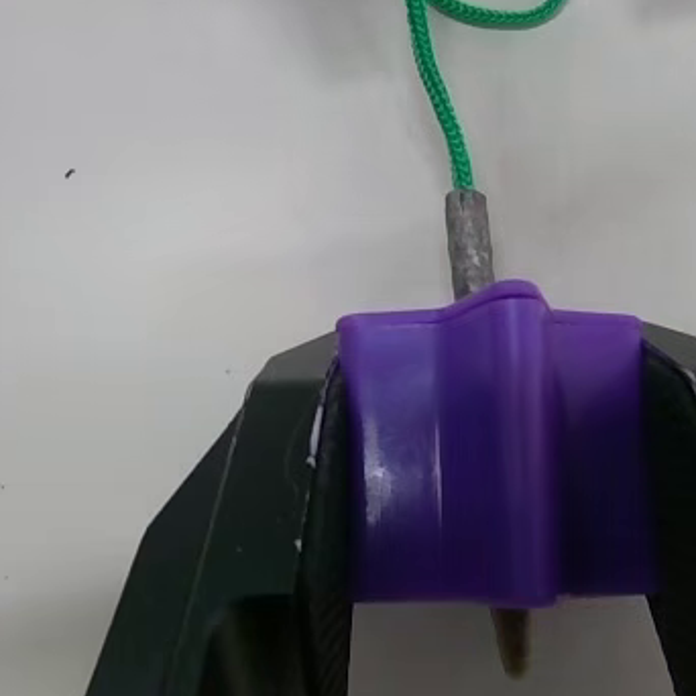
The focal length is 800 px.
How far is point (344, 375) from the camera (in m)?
0.085
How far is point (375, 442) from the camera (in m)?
0.081
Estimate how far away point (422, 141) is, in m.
0.119
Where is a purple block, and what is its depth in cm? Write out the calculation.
Pixel: (495, 406)
Opposite edges: (487, 288), (505, 605)
Apparent size = √((505 - 487)² + (605 - 288)²) = 318 px
True size ≈ 3.1 cm
Distance from the camera = focal length · true size / apparent size = 800 · 3.1 / 318 = 7.8 cm
